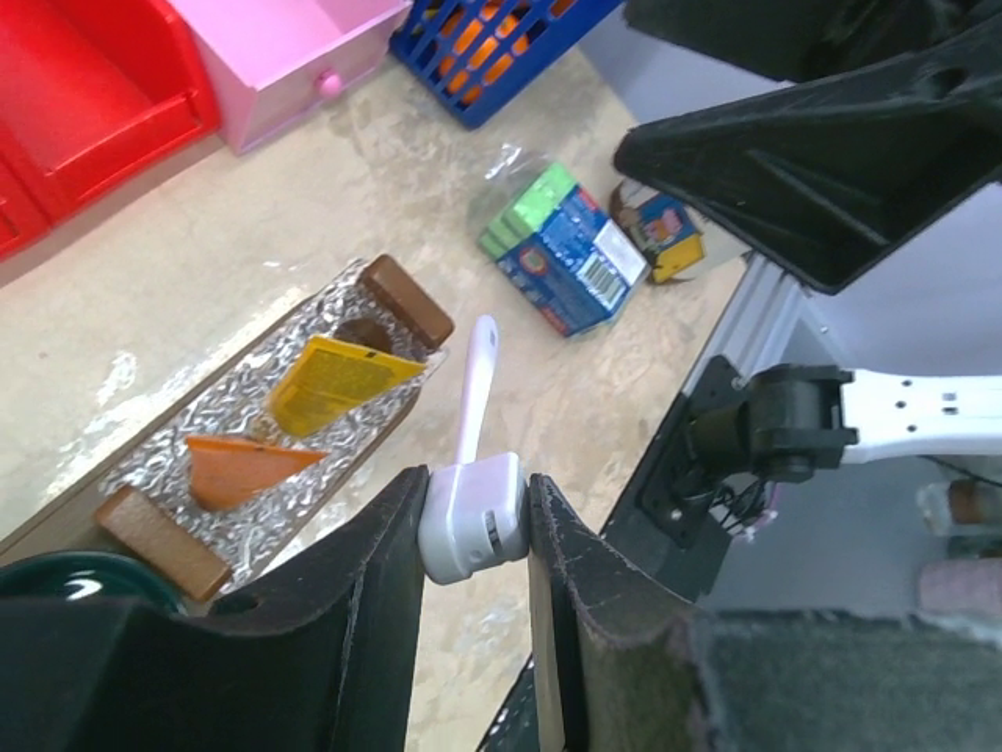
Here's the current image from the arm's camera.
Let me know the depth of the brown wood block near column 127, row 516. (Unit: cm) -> 24.8 cm
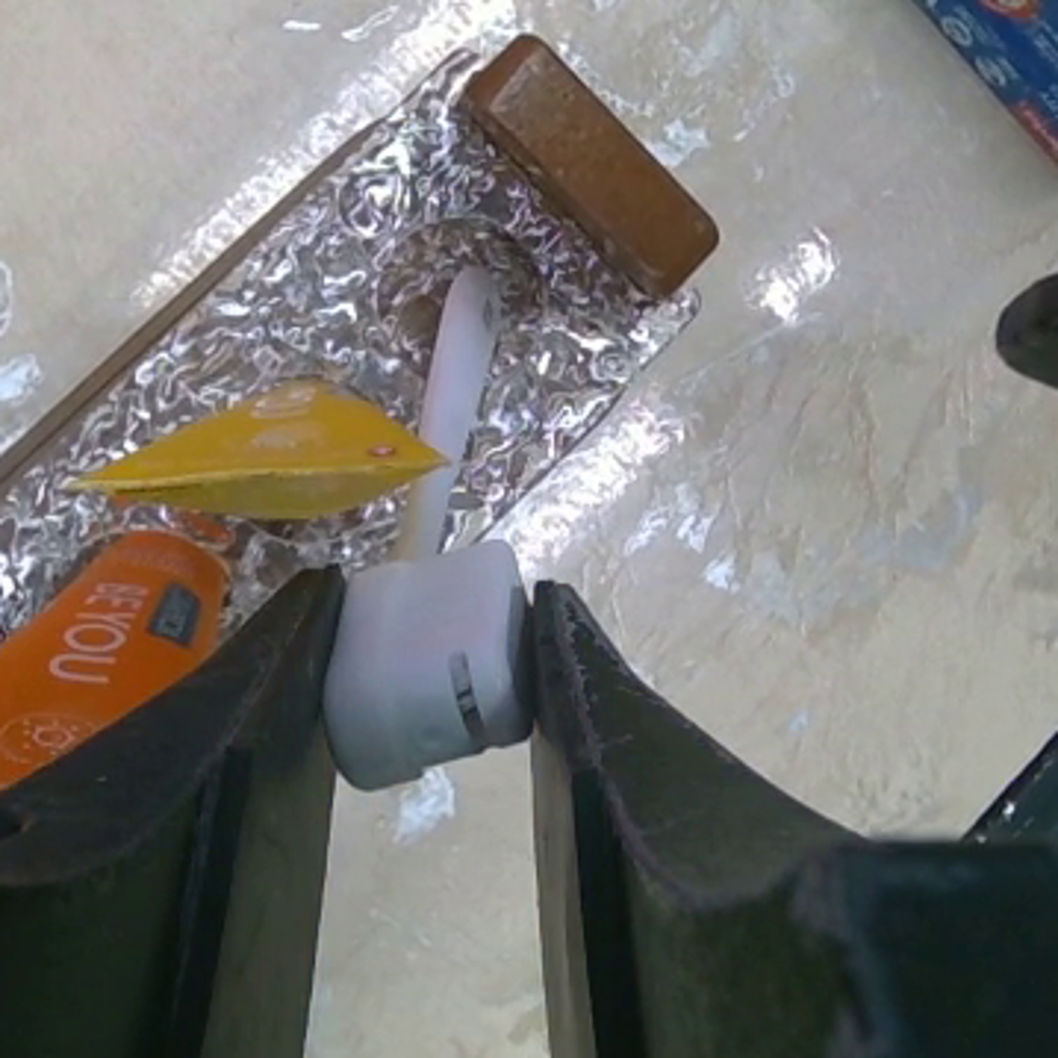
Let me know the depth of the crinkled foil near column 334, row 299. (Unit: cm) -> 23.5 cm
